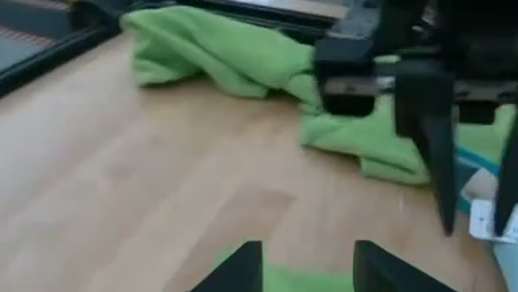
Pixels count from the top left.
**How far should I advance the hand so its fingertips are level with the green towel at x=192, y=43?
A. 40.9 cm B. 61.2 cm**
A

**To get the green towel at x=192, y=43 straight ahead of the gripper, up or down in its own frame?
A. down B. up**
B

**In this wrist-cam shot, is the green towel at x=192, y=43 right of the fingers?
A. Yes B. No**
B

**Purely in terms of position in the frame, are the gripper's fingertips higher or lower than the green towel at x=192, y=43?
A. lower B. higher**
A

